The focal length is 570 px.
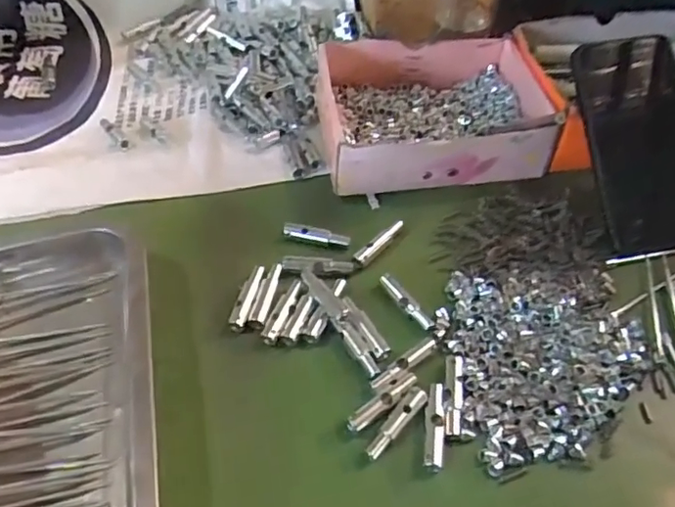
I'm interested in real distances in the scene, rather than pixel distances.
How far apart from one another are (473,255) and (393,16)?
27.2cm

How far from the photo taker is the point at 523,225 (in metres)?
0.42

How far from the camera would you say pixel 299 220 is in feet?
1.47

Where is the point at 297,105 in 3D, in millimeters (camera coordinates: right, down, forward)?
(-36, -134, 518)

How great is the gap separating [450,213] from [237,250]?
0.17m

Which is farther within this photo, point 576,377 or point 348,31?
point 348,31

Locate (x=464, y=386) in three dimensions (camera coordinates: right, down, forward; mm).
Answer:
(78, 81, 351)

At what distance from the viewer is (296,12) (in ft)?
2.00

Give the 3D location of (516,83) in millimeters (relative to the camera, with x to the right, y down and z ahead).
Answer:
(152, -145, 489)

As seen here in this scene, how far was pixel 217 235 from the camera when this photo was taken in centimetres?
44.0

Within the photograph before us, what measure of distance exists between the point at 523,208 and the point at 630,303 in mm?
100

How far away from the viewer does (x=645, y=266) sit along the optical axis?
0.40 m

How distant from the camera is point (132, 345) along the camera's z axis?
342 millimetres

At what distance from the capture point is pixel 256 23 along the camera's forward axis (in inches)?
23.87

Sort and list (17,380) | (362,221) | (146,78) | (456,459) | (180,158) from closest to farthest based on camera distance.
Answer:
(456,459)
(17,380)
(362,221)
(180,158)
(146,78)

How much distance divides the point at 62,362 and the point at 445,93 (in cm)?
38.6

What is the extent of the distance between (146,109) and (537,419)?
0.43 m

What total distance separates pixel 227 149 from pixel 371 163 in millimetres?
143

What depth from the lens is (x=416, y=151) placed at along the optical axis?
429 millimetres

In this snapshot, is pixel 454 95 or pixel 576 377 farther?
pixel 454 95

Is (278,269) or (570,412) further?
(278,269)

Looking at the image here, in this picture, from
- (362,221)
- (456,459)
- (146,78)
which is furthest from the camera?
(146,78)

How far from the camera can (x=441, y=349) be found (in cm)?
37.5
